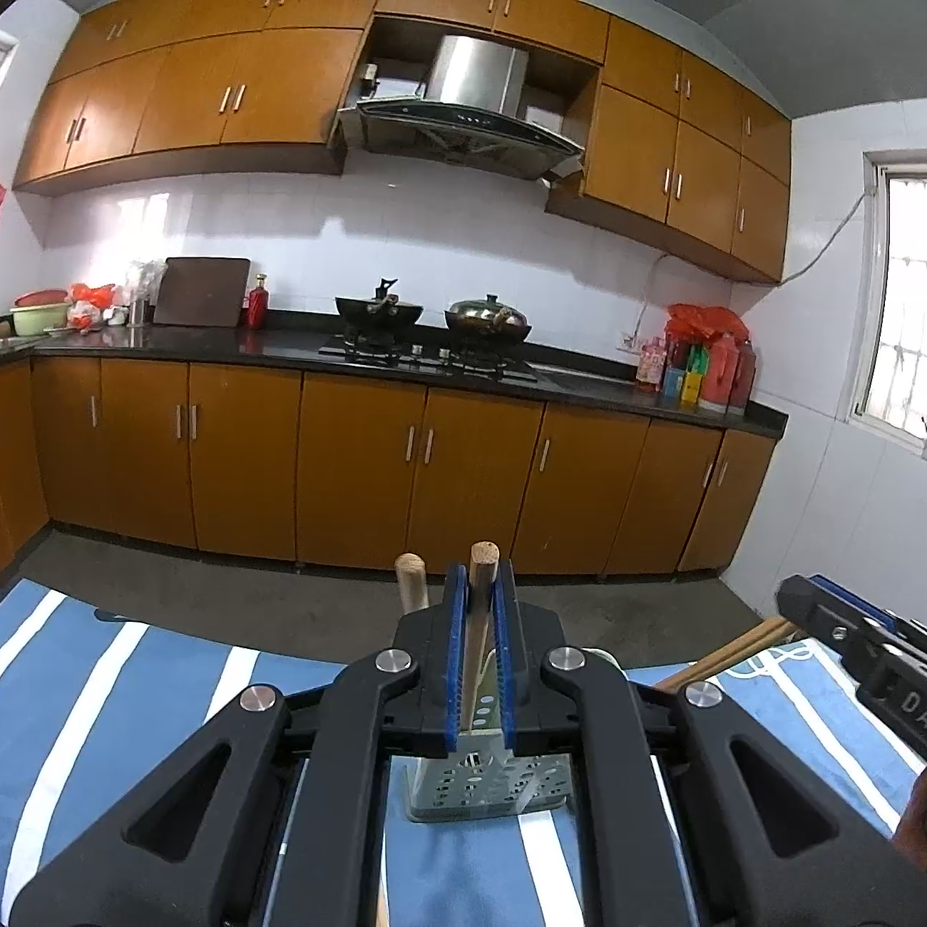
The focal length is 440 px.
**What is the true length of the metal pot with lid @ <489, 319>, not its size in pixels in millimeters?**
297

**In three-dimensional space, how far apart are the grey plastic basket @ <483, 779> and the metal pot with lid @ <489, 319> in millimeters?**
1405

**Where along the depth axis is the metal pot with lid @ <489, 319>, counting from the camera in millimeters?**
1452

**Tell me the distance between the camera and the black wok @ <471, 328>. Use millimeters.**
1476

